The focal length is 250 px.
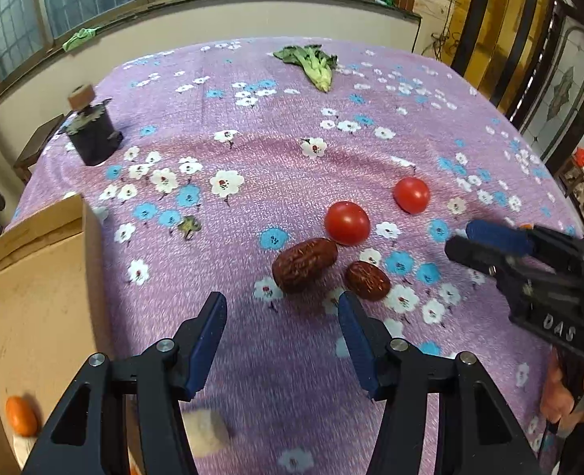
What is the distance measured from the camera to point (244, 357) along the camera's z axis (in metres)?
0.14

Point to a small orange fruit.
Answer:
(21, 415)

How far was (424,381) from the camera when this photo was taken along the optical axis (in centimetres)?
5.8

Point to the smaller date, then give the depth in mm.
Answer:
(367, 281), 150 mm

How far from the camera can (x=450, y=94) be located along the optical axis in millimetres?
368

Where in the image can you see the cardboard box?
(33, 290)

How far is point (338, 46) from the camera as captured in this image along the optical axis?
43.2 cm

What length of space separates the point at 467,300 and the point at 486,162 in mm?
227

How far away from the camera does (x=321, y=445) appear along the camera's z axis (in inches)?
4.26

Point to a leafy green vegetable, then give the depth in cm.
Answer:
(310, 65), 31.5 cm

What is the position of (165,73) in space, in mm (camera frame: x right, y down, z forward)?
(-226, -298, 336)

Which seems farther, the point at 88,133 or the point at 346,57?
the point at 346,57

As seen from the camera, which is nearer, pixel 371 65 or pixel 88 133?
pixel 88 133

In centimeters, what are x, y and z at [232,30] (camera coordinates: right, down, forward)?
(-26.1, -95.1, 82.1)

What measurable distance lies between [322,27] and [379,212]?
1.20 m

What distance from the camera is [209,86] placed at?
0.30 meters

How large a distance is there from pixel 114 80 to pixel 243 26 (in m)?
0.81

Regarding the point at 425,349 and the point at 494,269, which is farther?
the point at 425,349

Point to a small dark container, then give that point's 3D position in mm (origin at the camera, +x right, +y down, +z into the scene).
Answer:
[93,133], at (-214, -112, 186)

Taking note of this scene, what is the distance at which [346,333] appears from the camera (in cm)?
10.3

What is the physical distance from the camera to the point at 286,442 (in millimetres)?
108

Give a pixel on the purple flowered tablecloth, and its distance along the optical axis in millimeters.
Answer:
[278, 161], 211 millimeters

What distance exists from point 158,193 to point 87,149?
0.13m
